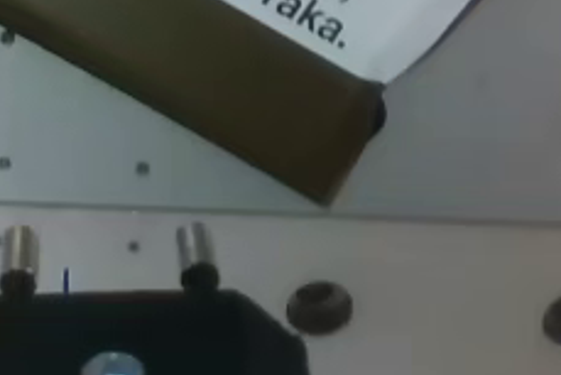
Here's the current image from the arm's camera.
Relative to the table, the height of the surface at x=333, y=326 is 0.0 in.
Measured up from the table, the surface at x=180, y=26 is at 0.6 in.
